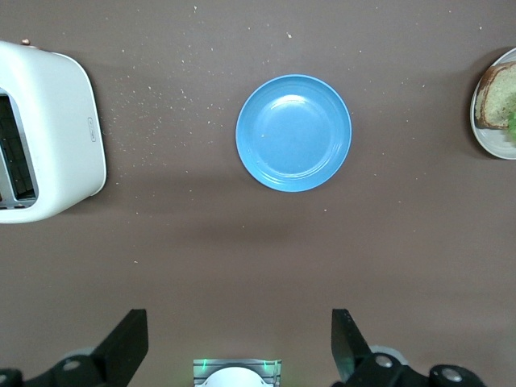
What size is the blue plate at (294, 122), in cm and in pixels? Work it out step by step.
Actual size ≈ 19.8 cm
Edges: (293, 74), (293, 191)
Size in pixels = 191 - 74 = 117 px
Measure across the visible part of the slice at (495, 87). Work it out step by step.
Actual size ≈ 10.2 cm
Edges: (495, 65), (495, 127)
Size in pixels = 127 - 65 = 62 px
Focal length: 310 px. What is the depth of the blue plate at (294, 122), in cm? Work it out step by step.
Distance from the camera = focal length · actual size / size in pixels = 310 · 19.8 / 117 = 52.5 cm
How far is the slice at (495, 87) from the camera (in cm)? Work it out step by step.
Distance from the camera = focal length · actual size / size in pixels = 310 · 10.2 / 62 = 51.0 cm
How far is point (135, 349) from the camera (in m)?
0.14
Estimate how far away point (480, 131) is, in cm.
56.0
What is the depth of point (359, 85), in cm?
53.8
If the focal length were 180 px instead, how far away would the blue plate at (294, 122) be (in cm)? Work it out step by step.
Distance from the camera = focal length · actual size / size in pixels = 180 · 19.8 / 117 = 30.5 cm
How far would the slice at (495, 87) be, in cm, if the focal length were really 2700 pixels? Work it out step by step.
Distance from the camera = focal length · actual size / size in pixels = 2700 · 10.2 / 62 = 444.2 cm
